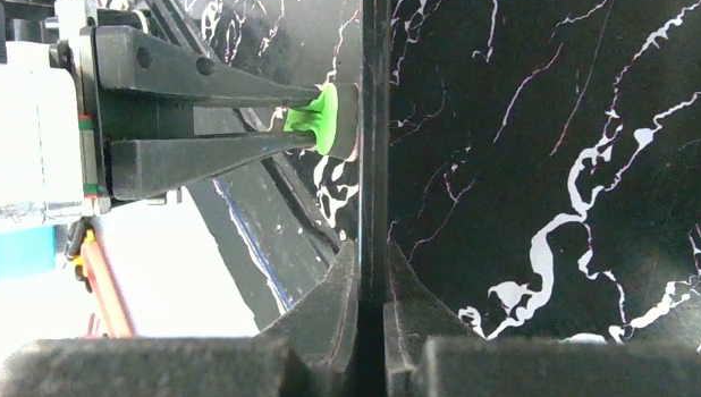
If you measured straight from the point at x=309, y=49 to the point at x=82, y=16 with a ruler, what would you get? Use centimetres. No need to be exact.
Answer:
17 centimeters
Now determine: the point at x=431, y=318 or the point at x=309, y=49, which is farther from the camera?
Answer:
The point at x=309, y=49
How far back from the lens is the point at x=82, y=16? Use centimetres. No need to be exact.
Answer:
18 centimeters
Compare the depth of the point at x=294, y=382 and the point at x=315, y=47. Which is farther?
Answer:
The point at x=315, y=47
How far is the point at x=315, y=47 to the point at x=294, y=382? Use centimetres. No need to be exact.
Answer:
31 centimeters
